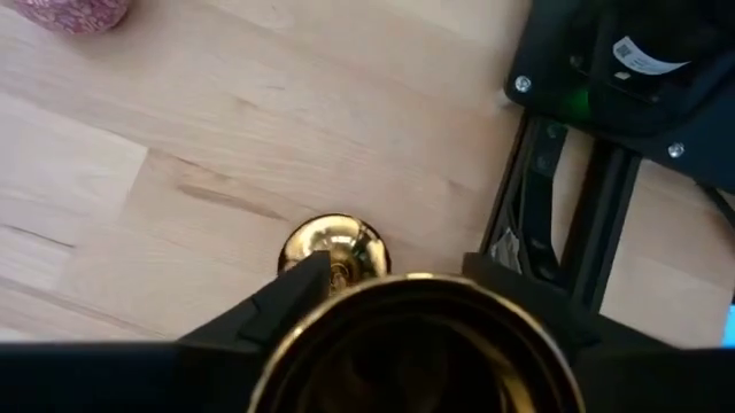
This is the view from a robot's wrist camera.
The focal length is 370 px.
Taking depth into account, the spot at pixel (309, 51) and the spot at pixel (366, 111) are 5.1 centimeters apart.
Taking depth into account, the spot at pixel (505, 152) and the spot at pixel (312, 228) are 13.2 centimeters apart.
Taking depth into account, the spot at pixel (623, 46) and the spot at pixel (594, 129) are 4.6 centimeters apart.
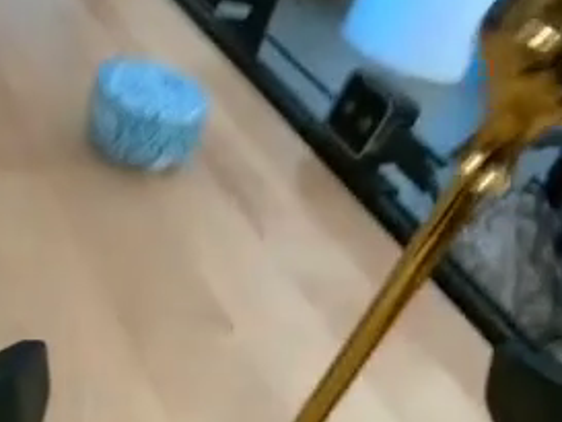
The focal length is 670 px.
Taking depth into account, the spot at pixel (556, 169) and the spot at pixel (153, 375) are 92.7 centimeters apart.
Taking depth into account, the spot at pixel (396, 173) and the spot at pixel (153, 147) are 16.2 centimeters apart.
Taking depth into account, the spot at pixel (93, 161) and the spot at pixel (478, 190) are 27.6 centimeters apart.
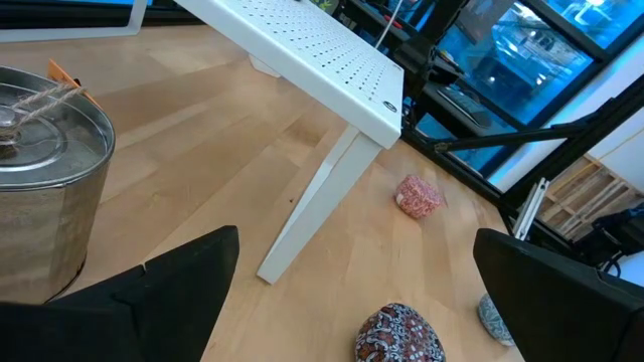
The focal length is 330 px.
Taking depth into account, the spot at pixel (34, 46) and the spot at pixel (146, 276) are 35.8 centimeters apart.
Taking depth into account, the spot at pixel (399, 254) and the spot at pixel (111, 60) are 39.0 centimeters apart.
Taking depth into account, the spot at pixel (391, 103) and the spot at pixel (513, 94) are 401.4 centimeters apart.
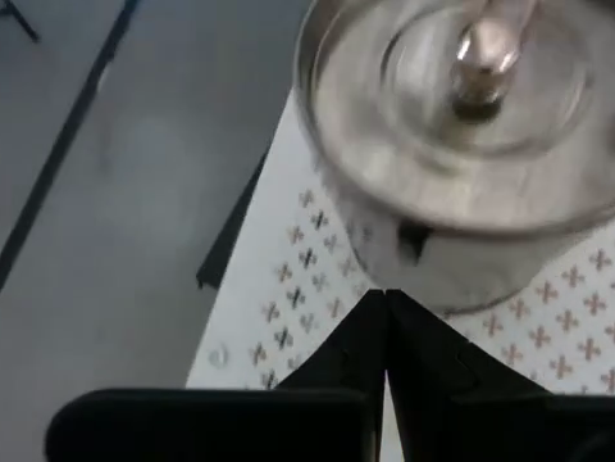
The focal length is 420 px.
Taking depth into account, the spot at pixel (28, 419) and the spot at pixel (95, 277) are 44.6 centimeters apart.
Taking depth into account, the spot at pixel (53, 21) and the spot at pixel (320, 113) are 219.7 centimeters apart.
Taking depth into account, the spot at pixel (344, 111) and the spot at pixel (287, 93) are 140.5 centimeters apart.
